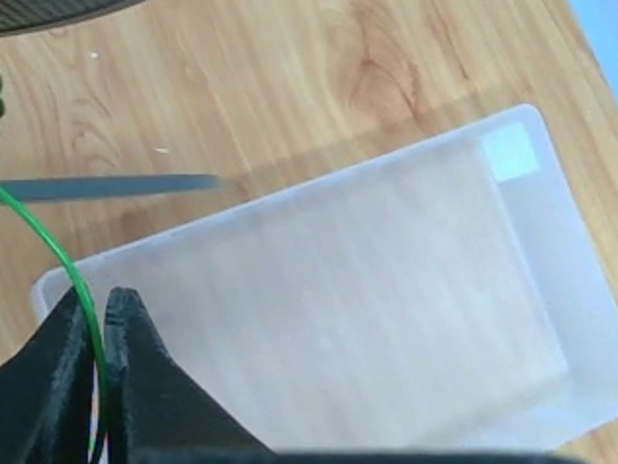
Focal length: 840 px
Range to the spot at (321, 427)? Use inches. -> 18.7 in
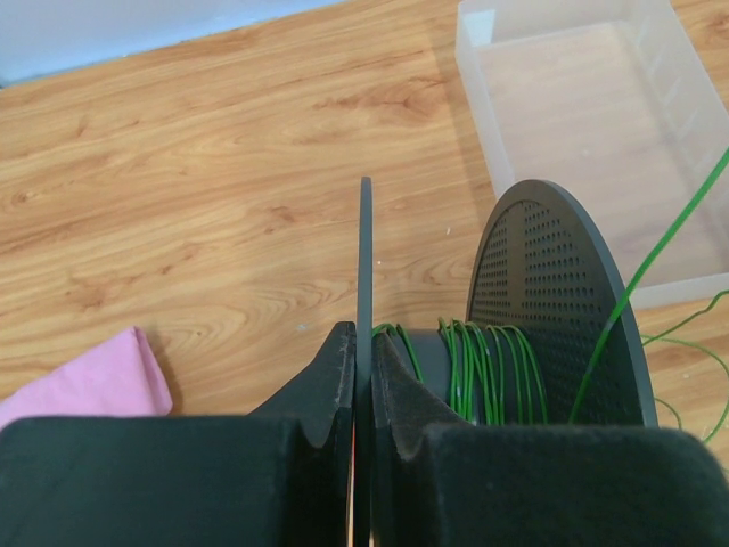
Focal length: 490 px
Range to the spot at (442, 227)? Use inches. -> 16.5 in
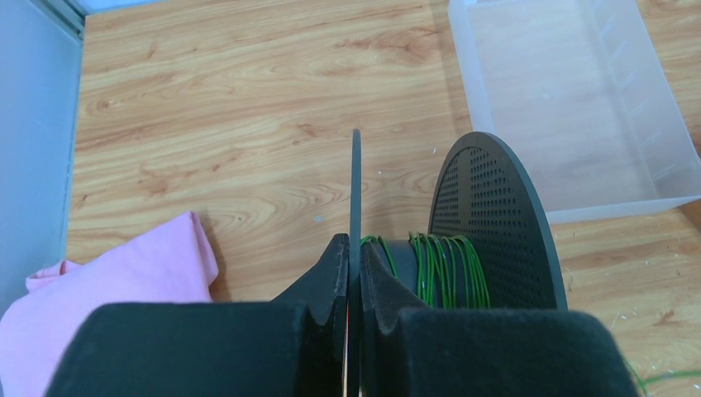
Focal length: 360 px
Range to the spot at (75, 299)? Use inches. -> 13.4 in
